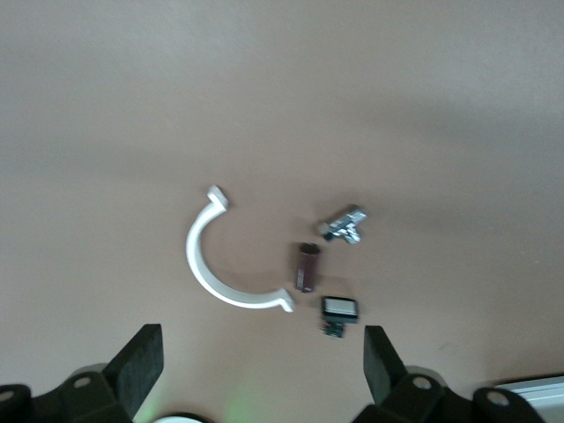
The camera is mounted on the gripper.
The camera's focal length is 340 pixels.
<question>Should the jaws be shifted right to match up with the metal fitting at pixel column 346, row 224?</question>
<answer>yes</answer>
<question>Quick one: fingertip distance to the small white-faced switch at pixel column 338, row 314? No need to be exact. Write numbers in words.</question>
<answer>three hundred twenty-one millimetres</answer>
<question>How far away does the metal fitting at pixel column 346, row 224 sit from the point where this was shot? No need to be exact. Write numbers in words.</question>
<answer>four hundred twenty-two millimetres</answer>
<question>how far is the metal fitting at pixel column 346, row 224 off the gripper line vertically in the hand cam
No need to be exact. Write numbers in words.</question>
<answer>up: twenty-eight millimetres</answer>
